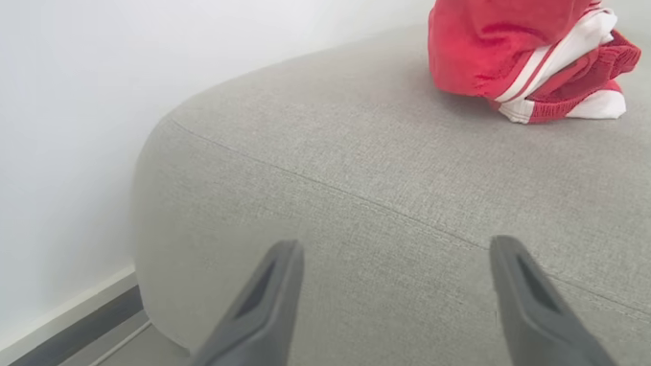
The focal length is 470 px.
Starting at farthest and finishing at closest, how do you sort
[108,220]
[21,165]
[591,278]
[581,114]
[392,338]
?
[108,220] > [21,165] > [581,114] > [392,338] > [591,278]

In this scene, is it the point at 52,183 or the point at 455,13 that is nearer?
the point at 455,13

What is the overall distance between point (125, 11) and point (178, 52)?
3.53 inches

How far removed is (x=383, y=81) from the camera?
48.4 cm

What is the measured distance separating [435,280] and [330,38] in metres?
0.658

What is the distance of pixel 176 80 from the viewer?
2.133 feet

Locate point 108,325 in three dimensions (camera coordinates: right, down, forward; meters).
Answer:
(-0.287, 0.192, 0.667)

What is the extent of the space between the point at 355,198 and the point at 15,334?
1.580 ft

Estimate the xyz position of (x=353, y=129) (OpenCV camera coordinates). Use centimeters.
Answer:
(2.5, -4.5, 40.1)

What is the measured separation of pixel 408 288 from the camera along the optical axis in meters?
0.312

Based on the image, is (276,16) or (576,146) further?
(276,16)

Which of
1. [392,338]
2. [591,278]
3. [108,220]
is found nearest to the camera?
[591,278]

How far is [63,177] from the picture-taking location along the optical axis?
0.574 m

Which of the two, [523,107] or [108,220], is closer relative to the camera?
[523,107]

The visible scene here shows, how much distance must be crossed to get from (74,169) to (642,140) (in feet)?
1.949

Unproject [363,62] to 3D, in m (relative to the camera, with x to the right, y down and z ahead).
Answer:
(0.045, -0.134, 0.532)

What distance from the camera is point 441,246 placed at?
0.309 metres

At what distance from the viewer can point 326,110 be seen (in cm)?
42.4

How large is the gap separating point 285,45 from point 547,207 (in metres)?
0.573

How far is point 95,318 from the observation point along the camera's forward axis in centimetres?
65.7

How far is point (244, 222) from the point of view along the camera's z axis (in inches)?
14.89

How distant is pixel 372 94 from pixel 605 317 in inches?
11.38

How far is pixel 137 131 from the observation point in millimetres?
630
